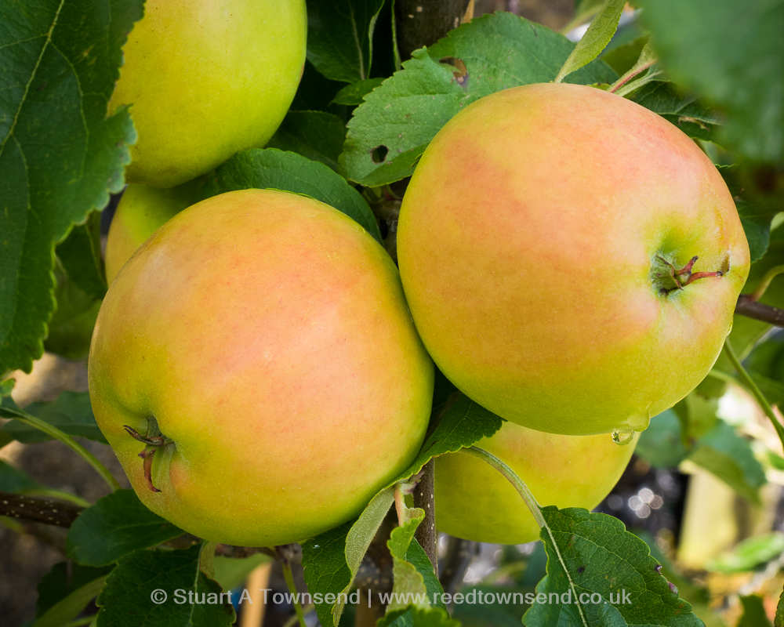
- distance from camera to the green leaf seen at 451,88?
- 0.219 meters
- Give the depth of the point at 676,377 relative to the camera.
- 0.178 meters
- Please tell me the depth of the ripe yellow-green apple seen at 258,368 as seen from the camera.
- 0.179 meters
